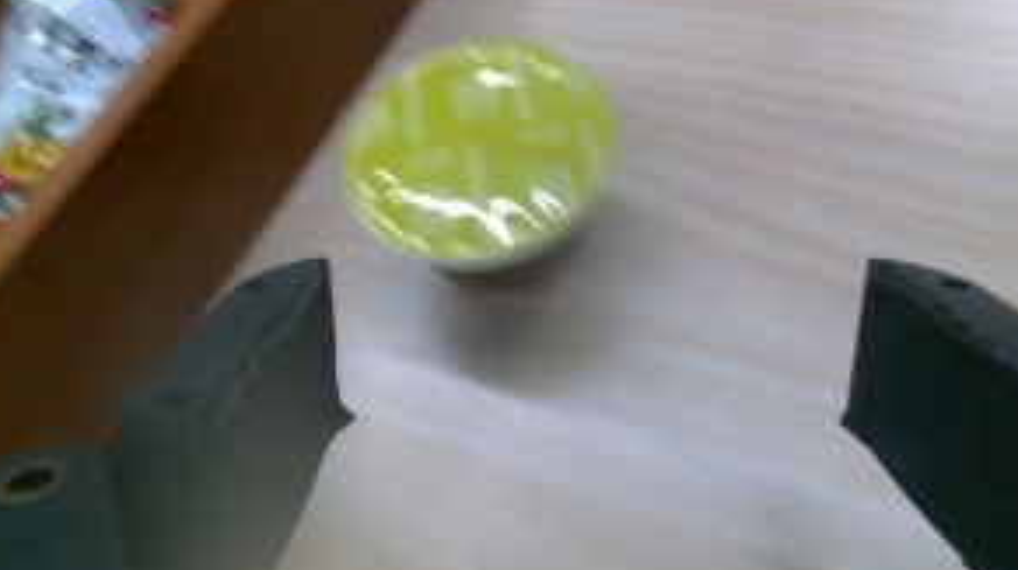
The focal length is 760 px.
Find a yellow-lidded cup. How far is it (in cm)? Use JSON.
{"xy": [481, 155], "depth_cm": 14.7}
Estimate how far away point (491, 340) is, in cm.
16.5
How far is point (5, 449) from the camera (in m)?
0.14
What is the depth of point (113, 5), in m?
0.17
